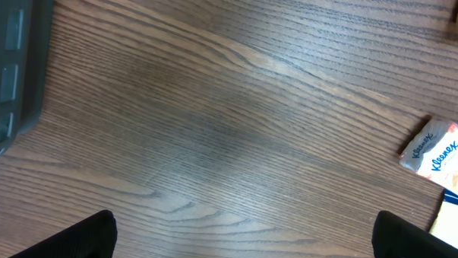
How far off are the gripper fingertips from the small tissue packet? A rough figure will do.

203 millimetres.

